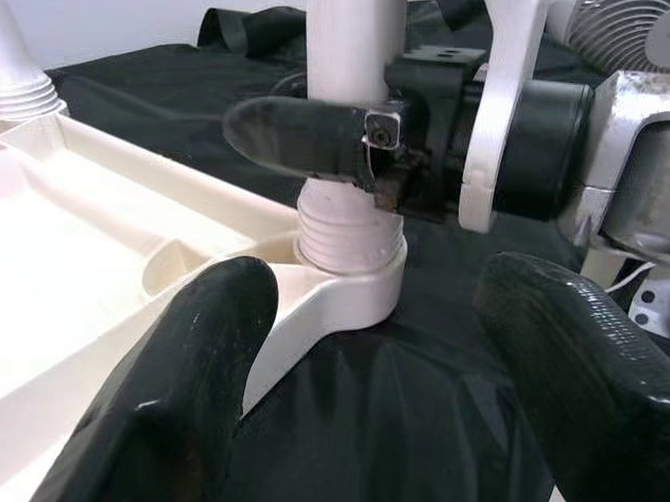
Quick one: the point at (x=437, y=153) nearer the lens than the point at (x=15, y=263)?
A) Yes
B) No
A)
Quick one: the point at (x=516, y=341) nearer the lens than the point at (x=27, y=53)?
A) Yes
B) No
A)
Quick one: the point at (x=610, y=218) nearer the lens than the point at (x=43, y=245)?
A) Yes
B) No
A)
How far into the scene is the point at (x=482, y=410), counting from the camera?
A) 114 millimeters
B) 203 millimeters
B)
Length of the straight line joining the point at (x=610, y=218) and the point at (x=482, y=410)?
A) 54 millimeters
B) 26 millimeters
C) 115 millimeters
C)
